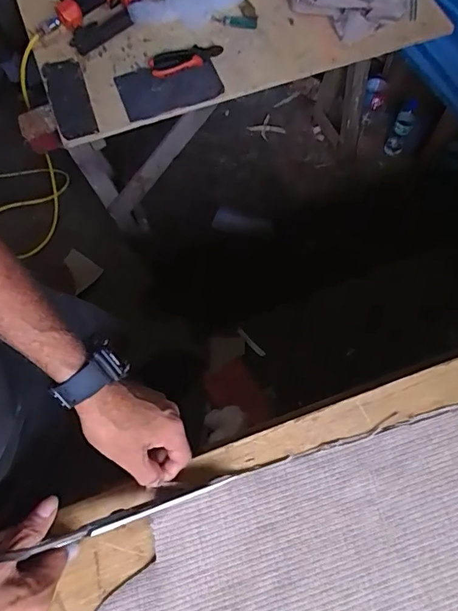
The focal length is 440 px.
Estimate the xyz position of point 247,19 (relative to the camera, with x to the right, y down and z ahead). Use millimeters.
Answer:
(49, -723, 1127)

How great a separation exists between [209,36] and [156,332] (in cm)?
81.2

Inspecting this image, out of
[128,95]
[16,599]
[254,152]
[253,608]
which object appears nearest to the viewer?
[16,599]

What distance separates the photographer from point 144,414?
1.342ft

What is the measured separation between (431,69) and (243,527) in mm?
1382

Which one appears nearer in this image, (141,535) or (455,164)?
(141,535)

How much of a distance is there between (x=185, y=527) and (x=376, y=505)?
19.6 cm

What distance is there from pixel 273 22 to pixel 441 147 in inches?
28.47

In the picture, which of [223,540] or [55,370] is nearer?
[55,370]

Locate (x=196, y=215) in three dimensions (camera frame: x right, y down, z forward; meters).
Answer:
(-0.121, -0.339, 1.695)

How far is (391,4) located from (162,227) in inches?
39.76

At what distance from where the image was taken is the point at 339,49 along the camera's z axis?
1.085 metres

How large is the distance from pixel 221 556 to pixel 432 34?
1.304 meters

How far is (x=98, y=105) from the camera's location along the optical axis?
1.019 m

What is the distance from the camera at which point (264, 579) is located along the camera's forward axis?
0.426 meters

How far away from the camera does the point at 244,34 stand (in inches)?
43.42

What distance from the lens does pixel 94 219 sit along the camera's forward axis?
163.0cm

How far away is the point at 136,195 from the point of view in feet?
4.215

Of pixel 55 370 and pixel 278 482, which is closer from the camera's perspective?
pixel 55 370

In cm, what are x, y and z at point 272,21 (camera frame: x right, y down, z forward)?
(11.1, -71.4, 111.6)

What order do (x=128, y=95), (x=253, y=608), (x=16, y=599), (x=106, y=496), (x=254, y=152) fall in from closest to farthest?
(x=16, y=599)
(x=253, y=608)
(x=106, y=496)
(x=128, y=95)
(x=254, y=152)

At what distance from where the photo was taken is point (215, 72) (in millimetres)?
1056

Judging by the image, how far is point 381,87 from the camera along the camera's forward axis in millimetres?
1535
